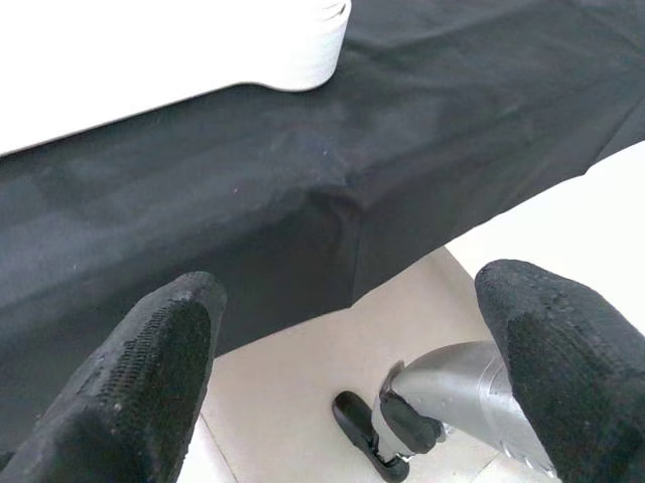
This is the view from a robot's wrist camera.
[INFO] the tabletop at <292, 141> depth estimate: 8.4 in
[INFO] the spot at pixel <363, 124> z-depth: 8.8 in
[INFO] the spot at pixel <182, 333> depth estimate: 3.0 in
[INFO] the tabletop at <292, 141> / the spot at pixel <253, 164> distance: 1.0 in
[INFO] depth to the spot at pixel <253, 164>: 8.0 in
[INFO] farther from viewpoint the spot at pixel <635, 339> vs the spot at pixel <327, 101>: The spot at pixel <327, 101>
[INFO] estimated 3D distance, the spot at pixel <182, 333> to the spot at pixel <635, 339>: 3.1 in
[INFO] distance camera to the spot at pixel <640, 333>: 2.6 in
